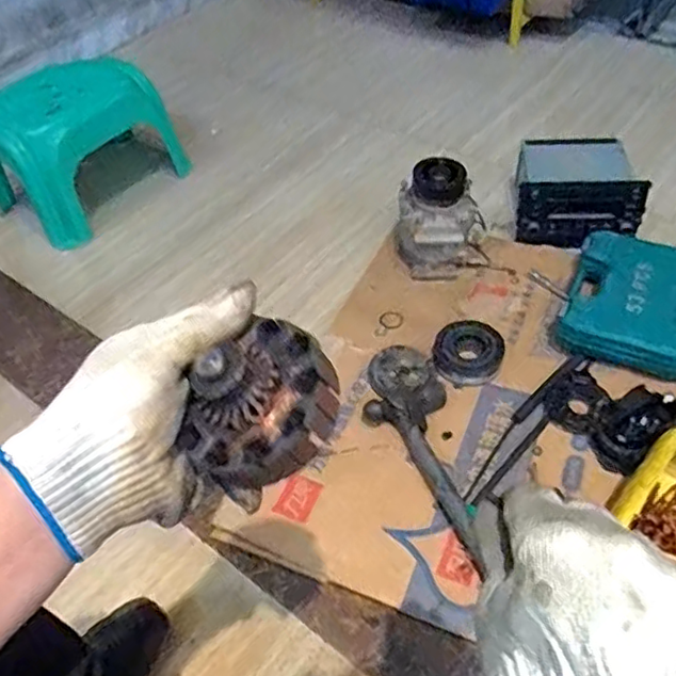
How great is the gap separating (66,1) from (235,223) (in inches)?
49.55

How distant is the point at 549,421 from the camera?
0.943 m

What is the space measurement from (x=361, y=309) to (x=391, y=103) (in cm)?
84.9

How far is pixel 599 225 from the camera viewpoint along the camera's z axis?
118.6 centimetres

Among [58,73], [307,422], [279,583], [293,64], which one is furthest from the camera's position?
[293,64]

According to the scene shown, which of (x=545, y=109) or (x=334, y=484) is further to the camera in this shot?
(x=545, y=109)

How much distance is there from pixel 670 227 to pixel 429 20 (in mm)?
1102

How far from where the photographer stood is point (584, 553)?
256 millimetres

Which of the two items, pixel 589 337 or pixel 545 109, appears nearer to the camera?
pixel 589 337

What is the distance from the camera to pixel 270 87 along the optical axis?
6.349 feet

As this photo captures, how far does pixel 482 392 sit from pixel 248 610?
44.9 cm

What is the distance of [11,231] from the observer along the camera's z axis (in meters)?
1.371

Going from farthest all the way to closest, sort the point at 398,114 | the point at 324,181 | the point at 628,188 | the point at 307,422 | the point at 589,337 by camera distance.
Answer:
the point at 398,114 → the point at 324,181 → the point at 628,188 → the point at 589,337 → the point at 307,422

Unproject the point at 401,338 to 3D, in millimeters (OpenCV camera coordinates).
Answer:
(105, 1, 1086)

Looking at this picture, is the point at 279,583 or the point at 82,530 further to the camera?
the point at 279,583

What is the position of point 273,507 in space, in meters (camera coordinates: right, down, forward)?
(-0.085, 0.223, 0.868)

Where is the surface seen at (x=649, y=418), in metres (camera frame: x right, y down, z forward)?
(0.402, 0.104, 0.848)

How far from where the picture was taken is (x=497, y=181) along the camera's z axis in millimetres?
1390

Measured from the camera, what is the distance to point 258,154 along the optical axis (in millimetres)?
1600

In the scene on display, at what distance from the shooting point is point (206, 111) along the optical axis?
1.766 metres

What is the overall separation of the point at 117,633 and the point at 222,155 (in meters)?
1.148

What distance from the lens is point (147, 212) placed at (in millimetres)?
1368

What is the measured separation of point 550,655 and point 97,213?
140.4cm
